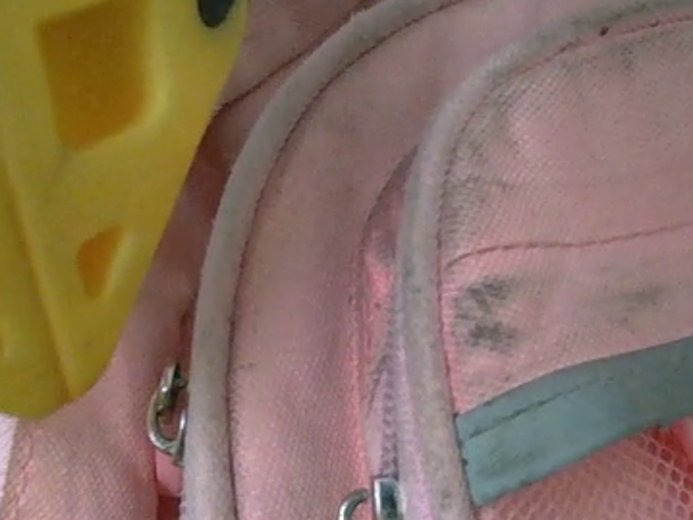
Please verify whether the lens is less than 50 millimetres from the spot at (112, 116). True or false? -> False.
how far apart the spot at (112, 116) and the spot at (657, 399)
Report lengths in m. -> 0.074 metres.
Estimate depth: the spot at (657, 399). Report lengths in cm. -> 9.8 centimetres.
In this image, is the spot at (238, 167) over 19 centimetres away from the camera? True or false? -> False.
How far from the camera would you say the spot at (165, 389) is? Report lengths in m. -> 0.108 metres.
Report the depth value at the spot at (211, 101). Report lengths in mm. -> 74 millimetres.
